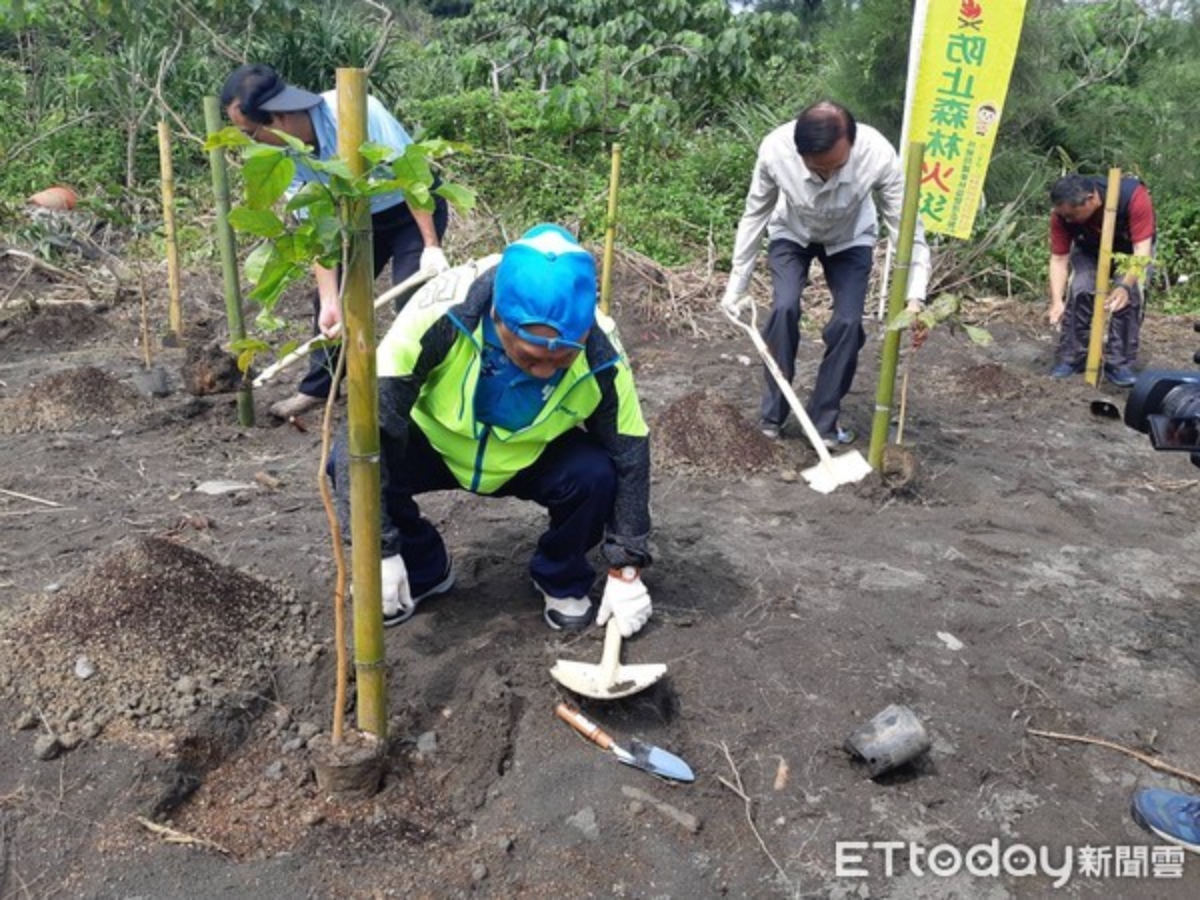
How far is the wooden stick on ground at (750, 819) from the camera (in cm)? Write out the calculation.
Endpoints: (719, 741), (793, 896)
True span ≈ 35.7 cm
Span in the image = √((793 - 719)² + (896 - 741)²) = 172 px
Focal length ≈ 1050 px
Distance = focal length · true span / span in the image = 1050 · 35.7 / 172 = 217.9 cm
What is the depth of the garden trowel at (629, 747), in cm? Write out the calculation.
Endpoints: (556, 714), (695, 778)
True span ≈ 33.2 cm
Span in the image = √((695 - 556)² + (778 - 714)²) = 153 px
Distance = focal length · true span / span in the image = 1050 · 33.2 / 153 = 227.8 cm
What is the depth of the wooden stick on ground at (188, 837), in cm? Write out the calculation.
Endpoints: (136, 820), (230, 853)
True span ≈ 18.7 cm
Span in the image = √((230 - 136)² + (853 - 820)²) = 100 px
Distance = focal length · true span / span in the image = 1050 · 18.7 / 100 = 196.3 cm
